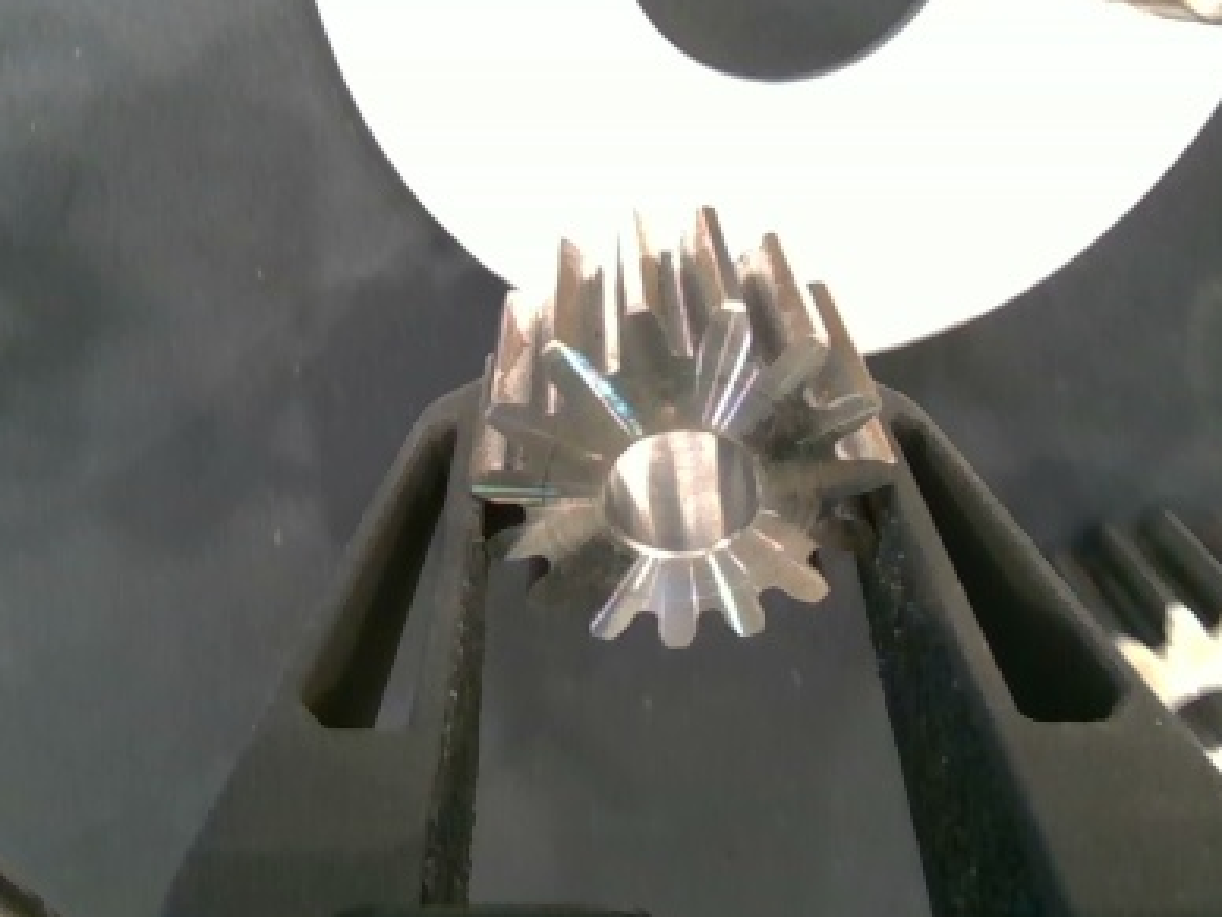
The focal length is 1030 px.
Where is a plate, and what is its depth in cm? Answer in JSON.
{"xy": [489, 149], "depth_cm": 15.6}
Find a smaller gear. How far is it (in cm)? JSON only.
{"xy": [669, 467], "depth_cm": 10.2}
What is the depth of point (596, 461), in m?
0.10
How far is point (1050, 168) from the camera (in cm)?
15.4
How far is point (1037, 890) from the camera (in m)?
0.07
